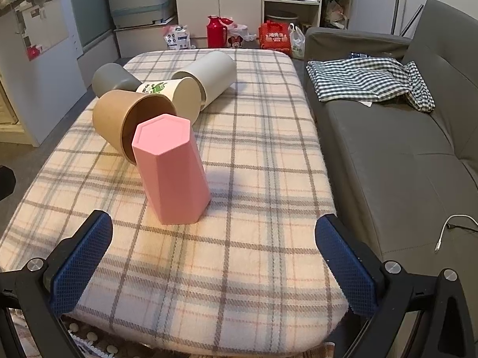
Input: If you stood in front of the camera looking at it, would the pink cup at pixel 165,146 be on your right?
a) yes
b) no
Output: a) yes
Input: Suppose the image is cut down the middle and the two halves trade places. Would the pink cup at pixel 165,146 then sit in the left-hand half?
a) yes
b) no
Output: b) no
